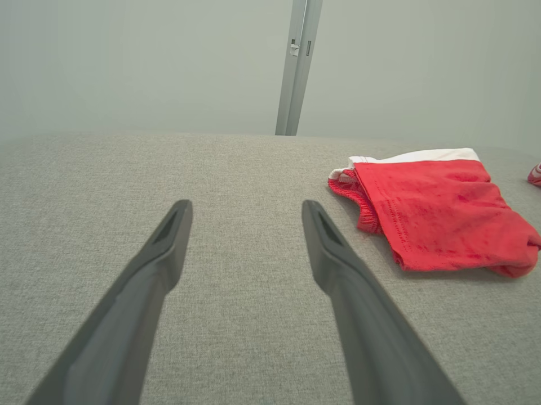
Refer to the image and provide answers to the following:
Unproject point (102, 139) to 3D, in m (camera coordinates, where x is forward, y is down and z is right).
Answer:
(0.404, -0.100, -0.266)

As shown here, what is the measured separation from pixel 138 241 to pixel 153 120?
23.81 inches

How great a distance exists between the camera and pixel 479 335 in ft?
0.732

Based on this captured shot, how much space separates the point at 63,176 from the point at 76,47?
1.683 ft

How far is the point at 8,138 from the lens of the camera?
68.6 cm

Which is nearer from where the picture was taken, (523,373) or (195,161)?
(523,373)

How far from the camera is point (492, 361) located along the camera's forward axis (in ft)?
0.689

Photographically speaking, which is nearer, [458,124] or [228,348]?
[228,348]

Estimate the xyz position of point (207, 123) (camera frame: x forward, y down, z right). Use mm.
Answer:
(765, -228, -179)

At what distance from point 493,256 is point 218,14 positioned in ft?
2.253

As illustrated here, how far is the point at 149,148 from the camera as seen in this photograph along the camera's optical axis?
38.5 centimetres

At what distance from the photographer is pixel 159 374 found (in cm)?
16.5

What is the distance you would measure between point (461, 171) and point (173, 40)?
65.6 centimetres

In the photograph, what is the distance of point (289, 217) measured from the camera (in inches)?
11.39

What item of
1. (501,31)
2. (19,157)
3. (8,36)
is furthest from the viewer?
(501,31)

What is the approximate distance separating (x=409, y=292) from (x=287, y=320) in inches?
4.26

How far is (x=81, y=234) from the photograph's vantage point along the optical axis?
233 millimetres

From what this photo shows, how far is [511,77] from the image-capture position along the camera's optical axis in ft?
2.757

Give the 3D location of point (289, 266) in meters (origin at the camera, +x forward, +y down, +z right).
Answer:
(0.241, 0.055, 0.016)

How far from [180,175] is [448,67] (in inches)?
33.00

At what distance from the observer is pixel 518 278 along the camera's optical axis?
27.2cm

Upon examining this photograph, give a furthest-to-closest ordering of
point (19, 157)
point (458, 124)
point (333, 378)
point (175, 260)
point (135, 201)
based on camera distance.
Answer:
point (458, 124) → point (19, 157) → point (135, 201) → point (333, 378) → point (175, 260)
